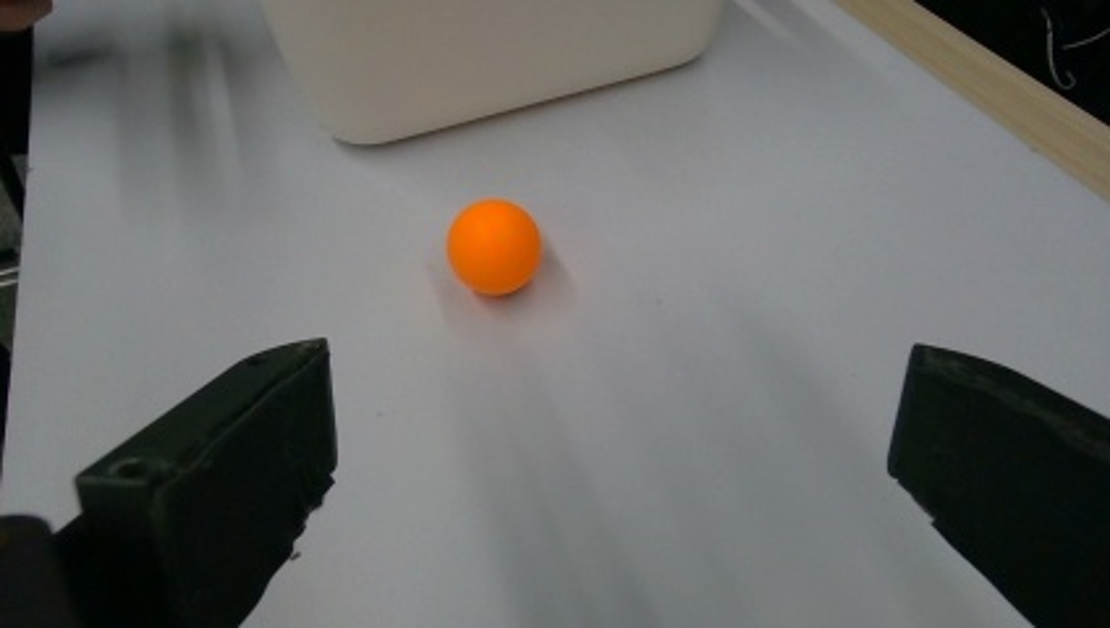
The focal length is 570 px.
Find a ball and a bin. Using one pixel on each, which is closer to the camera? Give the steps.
Ball: at (493, 244), depth ≈ 22.4 cm
Bin: at (485, 51), depth ≈ 27.8 cm
Compare the depths: 22.4 < 27.8
Answer: ball
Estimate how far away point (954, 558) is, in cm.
18.8
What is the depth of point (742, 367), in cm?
23.0
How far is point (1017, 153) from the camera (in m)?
0.30
